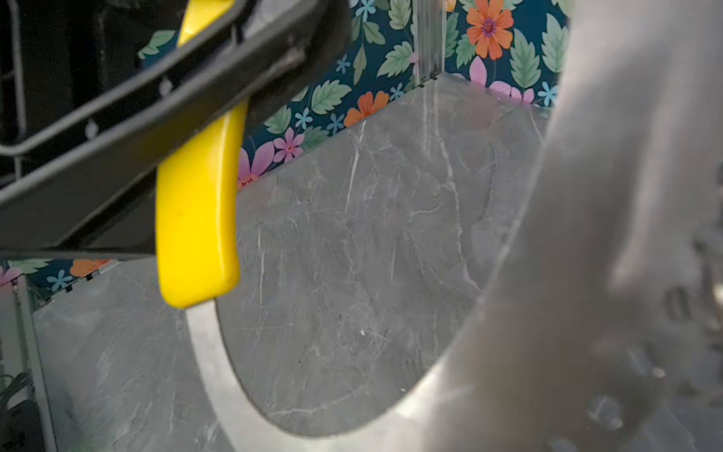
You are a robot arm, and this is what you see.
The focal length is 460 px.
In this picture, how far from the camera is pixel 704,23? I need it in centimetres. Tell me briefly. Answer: The depth of pixel 704,23 is 6 centimetres.
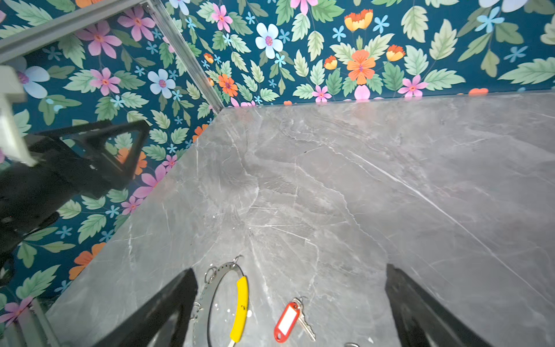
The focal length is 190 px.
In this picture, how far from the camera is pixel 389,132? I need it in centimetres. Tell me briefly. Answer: The depth of pixel 389,132 is 44 centimetres.
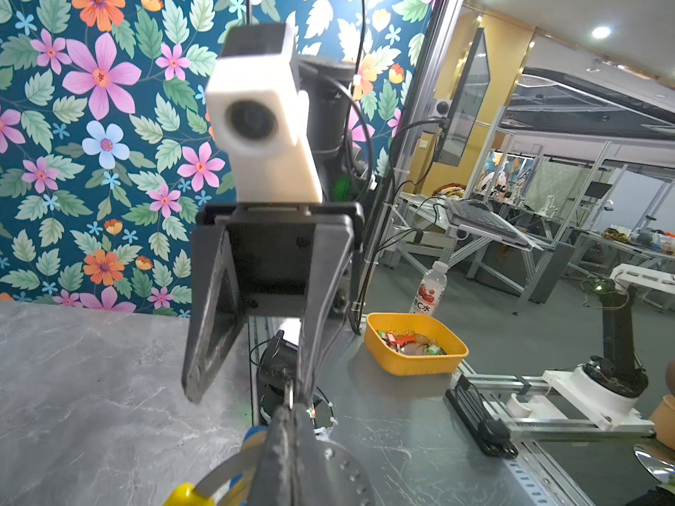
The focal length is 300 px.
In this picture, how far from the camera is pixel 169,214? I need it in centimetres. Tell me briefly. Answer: The depth of pixel 169,214 is 65 centimetres.
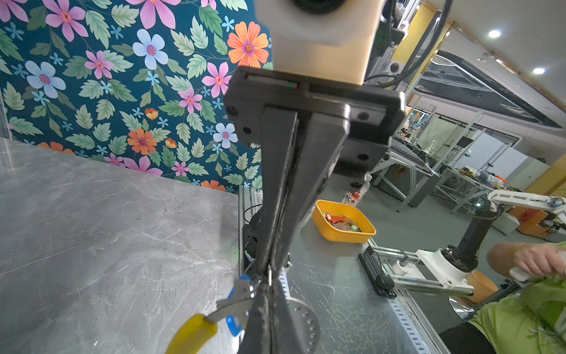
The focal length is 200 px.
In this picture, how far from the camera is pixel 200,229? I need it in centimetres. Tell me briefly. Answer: The depth of pixel 200,229 is 56 centimetres.
